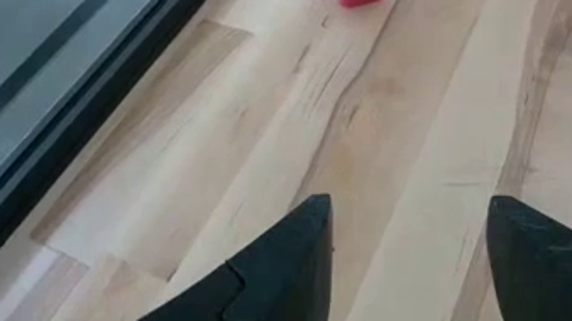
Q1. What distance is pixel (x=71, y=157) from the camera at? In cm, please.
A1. 33.5

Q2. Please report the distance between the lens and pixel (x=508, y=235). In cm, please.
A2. 8.9

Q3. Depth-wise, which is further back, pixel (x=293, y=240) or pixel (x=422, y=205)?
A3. pixel (x=422, y=205)

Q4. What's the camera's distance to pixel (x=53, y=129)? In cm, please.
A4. 33.0

